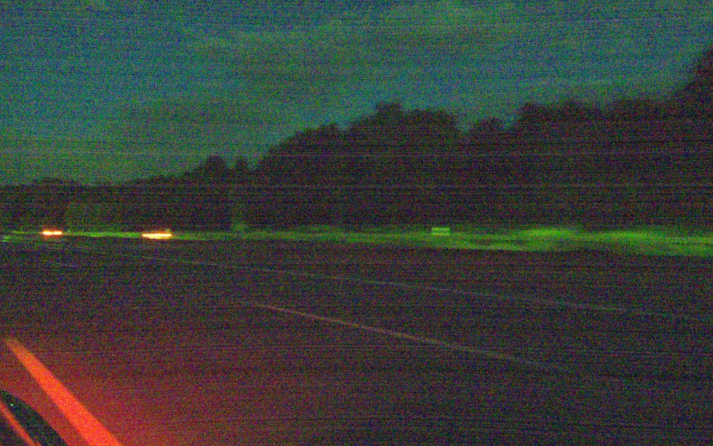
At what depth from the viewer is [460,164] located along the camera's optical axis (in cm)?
6036

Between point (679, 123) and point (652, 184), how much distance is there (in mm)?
13365

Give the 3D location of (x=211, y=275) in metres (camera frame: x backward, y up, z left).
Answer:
(-12.72, -1.55, 4.45)

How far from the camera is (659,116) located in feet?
134

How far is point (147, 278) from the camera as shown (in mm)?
12206

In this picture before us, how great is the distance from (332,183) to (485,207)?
996 inches

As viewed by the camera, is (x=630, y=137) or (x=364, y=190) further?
(x=364, y=190)

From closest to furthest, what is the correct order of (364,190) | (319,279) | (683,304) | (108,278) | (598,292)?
(683,304) → (598,292) → (319,279) → (108,278) → (364,190)

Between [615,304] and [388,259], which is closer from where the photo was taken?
[615,304]

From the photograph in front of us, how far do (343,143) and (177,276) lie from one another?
2558 inches

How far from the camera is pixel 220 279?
38.7 feet

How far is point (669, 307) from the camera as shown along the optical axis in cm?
691

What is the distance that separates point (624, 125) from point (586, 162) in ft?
71.1

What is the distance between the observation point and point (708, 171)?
33966 mm

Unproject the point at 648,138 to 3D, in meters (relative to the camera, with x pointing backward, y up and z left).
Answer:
(-41.45, 8.41, -29.85)

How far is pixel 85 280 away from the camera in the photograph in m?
12.3

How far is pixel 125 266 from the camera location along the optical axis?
16558 mm

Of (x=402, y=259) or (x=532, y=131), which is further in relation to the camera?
(x=532, y=131)

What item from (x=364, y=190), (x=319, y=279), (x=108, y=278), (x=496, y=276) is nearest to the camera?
(x=496, y=276)

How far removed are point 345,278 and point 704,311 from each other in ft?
24.9

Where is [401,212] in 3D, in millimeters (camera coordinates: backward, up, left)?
(-76768, 1892, -8404)

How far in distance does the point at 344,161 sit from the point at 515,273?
61948 mm

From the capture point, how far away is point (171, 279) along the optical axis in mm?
11792
